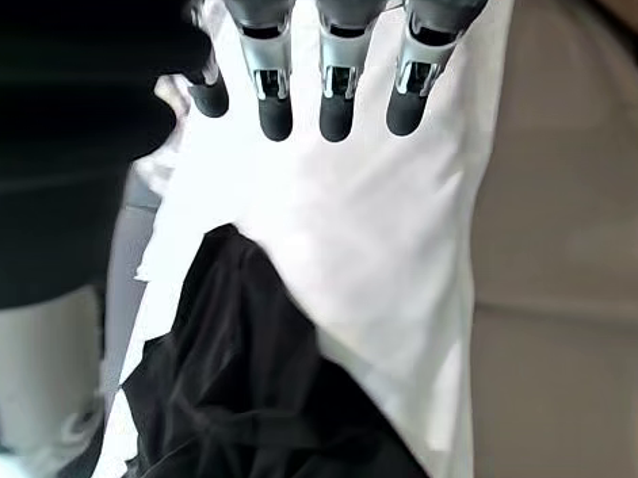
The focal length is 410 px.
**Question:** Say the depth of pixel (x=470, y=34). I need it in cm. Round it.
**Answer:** 35 centimeters

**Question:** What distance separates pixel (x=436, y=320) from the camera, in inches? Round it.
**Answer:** 11 inches

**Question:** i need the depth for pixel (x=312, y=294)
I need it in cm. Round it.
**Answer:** 29 centimeters

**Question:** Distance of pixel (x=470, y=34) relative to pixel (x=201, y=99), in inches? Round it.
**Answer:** 11 inches

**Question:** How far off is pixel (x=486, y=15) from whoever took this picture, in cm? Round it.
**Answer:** 37 centimeters

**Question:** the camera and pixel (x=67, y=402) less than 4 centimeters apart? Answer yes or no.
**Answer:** no

